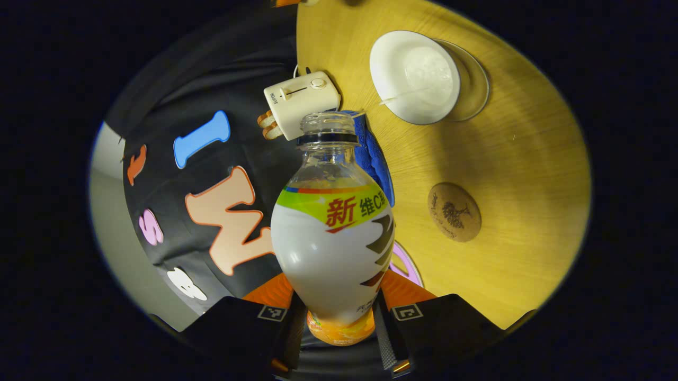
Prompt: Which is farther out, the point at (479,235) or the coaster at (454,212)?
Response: the coaster at (454,212)

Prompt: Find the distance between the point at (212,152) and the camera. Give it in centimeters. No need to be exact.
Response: 51 centimeters

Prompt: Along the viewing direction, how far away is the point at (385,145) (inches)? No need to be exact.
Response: 13 inches

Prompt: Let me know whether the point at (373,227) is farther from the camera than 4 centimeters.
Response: yes

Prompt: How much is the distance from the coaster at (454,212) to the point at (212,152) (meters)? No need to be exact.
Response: 0.77 meters

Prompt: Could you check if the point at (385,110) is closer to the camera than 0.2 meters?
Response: no

